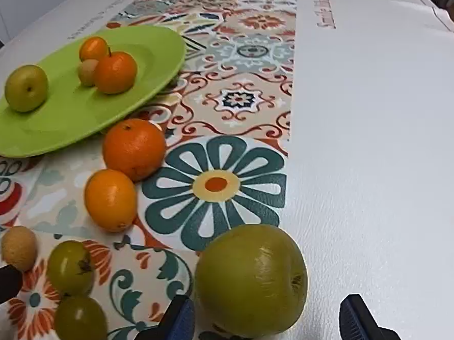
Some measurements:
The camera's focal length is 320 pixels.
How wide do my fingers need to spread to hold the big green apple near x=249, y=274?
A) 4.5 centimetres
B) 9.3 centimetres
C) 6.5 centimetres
A
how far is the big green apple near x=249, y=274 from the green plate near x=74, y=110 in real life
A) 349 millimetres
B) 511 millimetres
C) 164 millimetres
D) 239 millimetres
D
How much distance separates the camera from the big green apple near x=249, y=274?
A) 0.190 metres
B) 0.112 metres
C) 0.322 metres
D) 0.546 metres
B
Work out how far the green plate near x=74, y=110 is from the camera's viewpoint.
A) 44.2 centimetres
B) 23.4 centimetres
B
